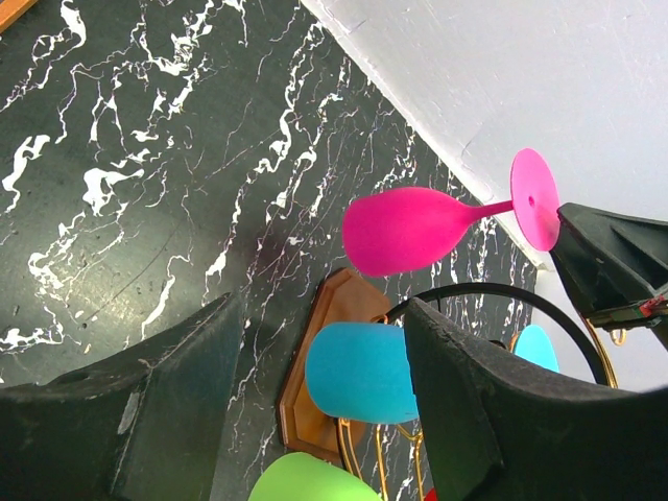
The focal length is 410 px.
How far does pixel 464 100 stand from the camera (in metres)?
0.612

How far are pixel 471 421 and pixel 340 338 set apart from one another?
24.7 centimetres

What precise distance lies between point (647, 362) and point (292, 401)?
2.340ft

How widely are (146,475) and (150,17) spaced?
1.406ft

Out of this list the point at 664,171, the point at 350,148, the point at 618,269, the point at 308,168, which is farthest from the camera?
the point at 664,171

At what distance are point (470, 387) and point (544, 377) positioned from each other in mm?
14

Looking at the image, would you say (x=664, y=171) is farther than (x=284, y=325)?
Yes

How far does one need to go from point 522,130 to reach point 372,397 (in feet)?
1.720

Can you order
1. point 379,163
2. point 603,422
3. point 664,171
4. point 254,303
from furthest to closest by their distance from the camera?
point 664,171 > point 379,163 > point 254,303 > point 603,422

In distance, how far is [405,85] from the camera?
2.015 feet

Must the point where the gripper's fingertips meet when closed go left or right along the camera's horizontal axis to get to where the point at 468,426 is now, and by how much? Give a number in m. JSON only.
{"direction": "right", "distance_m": 0.030}

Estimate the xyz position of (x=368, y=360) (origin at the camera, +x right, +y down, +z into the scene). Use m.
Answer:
(0.031, 0.079, 0.301)

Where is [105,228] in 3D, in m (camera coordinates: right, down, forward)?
(-0.185, -0.021, 0.340)

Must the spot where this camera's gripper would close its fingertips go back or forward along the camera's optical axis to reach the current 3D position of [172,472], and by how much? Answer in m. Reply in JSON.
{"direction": "back", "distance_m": 0.065}

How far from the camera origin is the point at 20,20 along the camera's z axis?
1.027ft

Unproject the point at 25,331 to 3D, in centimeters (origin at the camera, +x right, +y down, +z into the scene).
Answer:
(-22.2, 5.8, 29.7)

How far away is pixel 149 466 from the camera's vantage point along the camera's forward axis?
7.4 centimetres

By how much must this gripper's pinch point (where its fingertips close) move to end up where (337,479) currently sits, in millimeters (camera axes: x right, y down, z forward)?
(9, 130, 117)

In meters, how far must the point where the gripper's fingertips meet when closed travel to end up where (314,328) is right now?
0.329

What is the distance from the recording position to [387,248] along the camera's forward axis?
13.91 inches

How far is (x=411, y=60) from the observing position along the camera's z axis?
575 mm

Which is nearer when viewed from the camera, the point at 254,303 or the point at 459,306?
the point at 254,303

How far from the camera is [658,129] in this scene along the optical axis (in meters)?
0.571

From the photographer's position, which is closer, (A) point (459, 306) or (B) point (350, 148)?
(B) point (350, 148)

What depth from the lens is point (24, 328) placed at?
297mm

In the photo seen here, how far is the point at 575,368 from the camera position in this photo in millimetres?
826

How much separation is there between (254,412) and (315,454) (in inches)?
3.56
